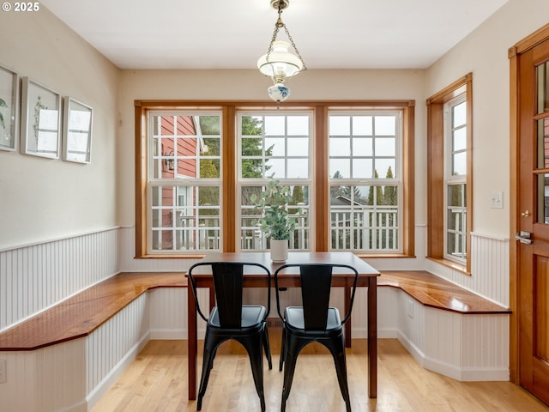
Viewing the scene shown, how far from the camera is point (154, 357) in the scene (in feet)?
9.15

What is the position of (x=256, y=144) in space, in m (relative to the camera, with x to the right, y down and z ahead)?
(-0.20, -0.66, 3.71)

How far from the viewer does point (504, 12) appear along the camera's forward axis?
7.95 feet

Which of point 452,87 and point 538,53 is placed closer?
point 538,53

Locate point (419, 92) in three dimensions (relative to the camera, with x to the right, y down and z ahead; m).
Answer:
(1.50, -1.18, 3.59)

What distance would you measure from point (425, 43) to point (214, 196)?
8.04 ft

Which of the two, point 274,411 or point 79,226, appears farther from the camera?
point 79,226

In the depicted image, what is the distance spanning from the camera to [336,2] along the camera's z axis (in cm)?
238

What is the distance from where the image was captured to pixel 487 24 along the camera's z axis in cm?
262

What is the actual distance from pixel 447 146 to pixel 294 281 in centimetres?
228

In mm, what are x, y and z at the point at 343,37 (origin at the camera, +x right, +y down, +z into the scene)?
(576, -1406, 2895)

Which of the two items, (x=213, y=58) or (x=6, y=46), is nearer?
(x=6, y=46)

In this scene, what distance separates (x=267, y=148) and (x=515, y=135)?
2187 millimetres

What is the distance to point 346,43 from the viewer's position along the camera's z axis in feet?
9.86

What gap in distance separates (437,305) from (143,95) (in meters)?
3.31

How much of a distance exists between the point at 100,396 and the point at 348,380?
164 cm

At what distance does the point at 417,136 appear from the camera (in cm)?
361

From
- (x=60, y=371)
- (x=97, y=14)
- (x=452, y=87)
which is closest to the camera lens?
(x=60, y=371)

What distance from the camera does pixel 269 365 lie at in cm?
253

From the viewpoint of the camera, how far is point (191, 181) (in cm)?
368

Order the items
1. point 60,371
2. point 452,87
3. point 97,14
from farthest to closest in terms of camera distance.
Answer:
point 452,87 > point 97,14 > point 60,371

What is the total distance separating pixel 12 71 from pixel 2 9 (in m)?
0.36

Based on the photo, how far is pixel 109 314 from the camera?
2.36 m
